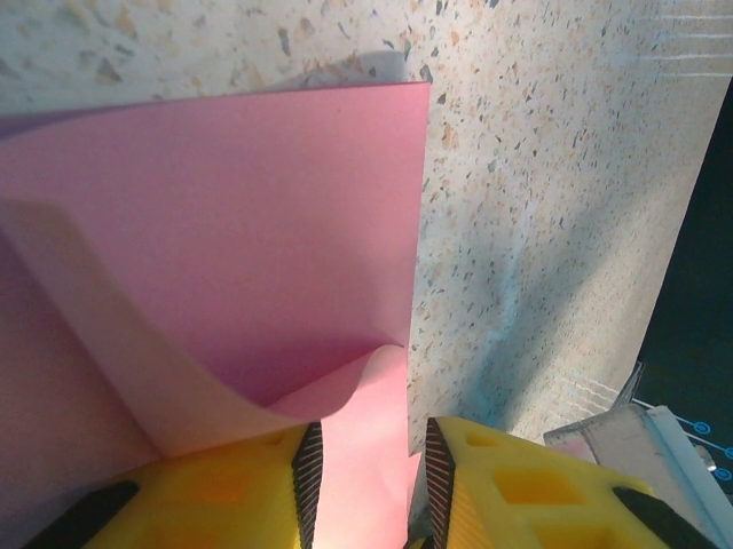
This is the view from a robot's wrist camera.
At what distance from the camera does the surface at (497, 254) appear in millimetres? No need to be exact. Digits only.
142

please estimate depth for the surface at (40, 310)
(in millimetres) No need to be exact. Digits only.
51

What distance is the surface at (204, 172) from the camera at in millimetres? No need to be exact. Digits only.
60

